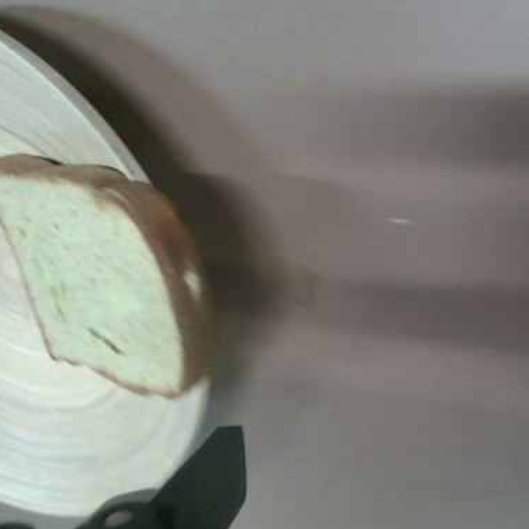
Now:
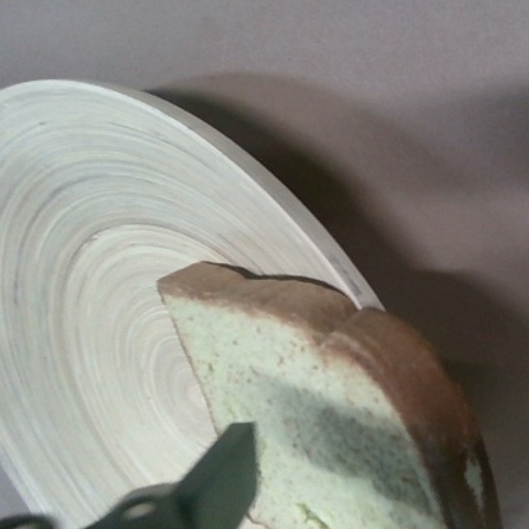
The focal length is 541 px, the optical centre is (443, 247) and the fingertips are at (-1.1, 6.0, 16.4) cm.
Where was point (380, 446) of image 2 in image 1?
[135, 265]
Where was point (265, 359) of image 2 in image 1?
[63, 215]
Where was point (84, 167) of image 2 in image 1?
out of view
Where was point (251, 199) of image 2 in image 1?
[59, 105]
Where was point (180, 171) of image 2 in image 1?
[2, 79]
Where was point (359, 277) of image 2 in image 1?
[136, 165]
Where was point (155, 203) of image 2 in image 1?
out of view
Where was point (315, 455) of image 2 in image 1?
[98, 283]
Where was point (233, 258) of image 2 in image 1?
[45, 151]
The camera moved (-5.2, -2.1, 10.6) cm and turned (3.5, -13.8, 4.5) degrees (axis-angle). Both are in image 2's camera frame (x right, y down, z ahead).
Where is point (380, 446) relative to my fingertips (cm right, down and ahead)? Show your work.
In image 1: (135, 265)
Lens distortion: small
Without the rotation = (135, 265) rotated by (-3.5, 13.8, -4.5) degrees = (292, 312)
Shift in y = 312 - 446 = -134 px
Pixels from centre = 312 - 247 = 65 px
Depth = (focal length * move down - pixels from centre * move ahead) / shift = (541 * (-2.1) - 65 * 10.6) / (-134) = (-1136.1 - 689) / (-134) = -1825.1 / (-134) = 13.6 cm
Right of the camera = (x - centre x) * depth / focal length = (380 - 443) * 13.6 / 541 = -1.6 cm
Down from the camera = (y - centre y) * depth / focal length = (446 - 247) * 13.6 / 541 = 5.0 cm
Offset = (right, down, depth) - fingertips = (-1.6, 5.0, 13.6) - (-1.1, 6.0, 16.4) = (-0.5, -1.0, -2.8) cm
Between the fingers? maybe
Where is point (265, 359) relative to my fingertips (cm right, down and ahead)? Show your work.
In image 1: (63, 215)
Lens distortion: small
Without the rotation = (63, 215) rotated by (-3.5, 13.8, -4.5) degrees = (232, 272)
Shift in y = 272 - 359 = -87 px
Pixels from centre = 272 - 247 = 25 px
Depth = (focal length * move down - pixels from centre * move ahead) / shift = (541 * (-2.1) - 25 * 10.6) / (-87) = (-1136.1 - 265) / (-87) = -1401.1 / (-87) = 16.1 cm
Right of the camera = (x - centre x) * depth / focal length = (265 - 443) * 16.1 / 541 = -5.3 cm
Down from the camera = (y - centre y) * depth / focal length = (359 - 247) * 16.1 / 541 = 3.3 cm
Offset = (right, down, depth) - fingertips = (-5.3, 3.3, 16.1) - (-1.1, 6.0, 16.4) = (-4.2, -2.7, -0.3) cm
Between the fingers? no
